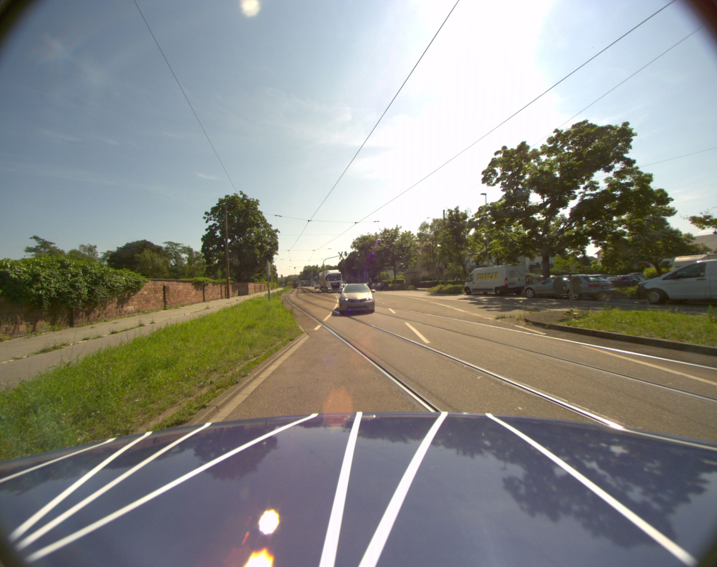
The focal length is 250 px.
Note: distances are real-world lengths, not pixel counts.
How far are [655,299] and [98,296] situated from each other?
24.7 meters

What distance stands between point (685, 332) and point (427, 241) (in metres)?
43.4

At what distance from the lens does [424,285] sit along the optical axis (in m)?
47.0

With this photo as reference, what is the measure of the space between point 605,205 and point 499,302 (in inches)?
444

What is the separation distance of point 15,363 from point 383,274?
66.2 m

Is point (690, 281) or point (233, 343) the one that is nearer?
point (233, 343)

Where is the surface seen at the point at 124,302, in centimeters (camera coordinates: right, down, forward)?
(-1216, 83, 1299)

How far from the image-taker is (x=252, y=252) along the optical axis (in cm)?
3570

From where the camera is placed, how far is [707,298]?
1008 cm

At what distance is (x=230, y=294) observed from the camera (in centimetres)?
3247

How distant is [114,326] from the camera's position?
35.5ft

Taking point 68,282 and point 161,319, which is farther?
point 161,319

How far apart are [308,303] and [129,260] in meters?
81.1

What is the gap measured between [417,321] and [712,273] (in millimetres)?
11883

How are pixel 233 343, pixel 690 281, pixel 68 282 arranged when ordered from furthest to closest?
pixel 690 281
pixel 68 282
pixel 233 343

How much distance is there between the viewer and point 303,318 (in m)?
12.6

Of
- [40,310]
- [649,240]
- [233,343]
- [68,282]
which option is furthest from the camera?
[649,240]

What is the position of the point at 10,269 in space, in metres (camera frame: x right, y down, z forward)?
(-10.55, -0.51, 7.61)

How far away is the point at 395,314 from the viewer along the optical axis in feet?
40.7

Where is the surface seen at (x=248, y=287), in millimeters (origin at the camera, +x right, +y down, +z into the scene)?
(-18710, 158, 42194)

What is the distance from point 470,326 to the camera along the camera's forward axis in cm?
861

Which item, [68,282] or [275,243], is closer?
[68,282]

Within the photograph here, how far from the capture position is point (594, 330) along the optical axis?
6.33m
